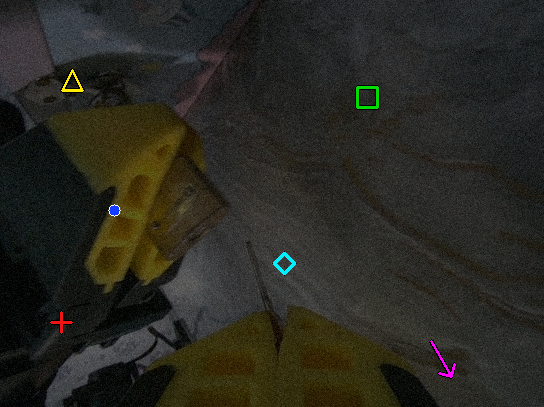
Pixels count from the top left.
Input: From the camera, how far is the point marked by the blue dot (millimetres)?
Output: The point marked by the blue dot sits about 102 millimetres away.
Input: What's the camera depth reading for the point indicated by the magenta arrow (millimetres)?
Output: The point indicated by the magenta arrow sits about 71 millimetres away.
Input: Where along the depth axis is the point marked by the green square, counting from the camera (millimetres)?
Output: Roughly 73 millimetres from the viewpoint.
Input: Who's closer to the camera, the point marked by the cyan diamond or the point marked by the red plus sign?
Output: Should be the point marked by the red plus sign.
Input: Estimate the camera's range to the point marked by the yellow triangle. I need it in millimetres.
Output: I'd say 121 millimetres.
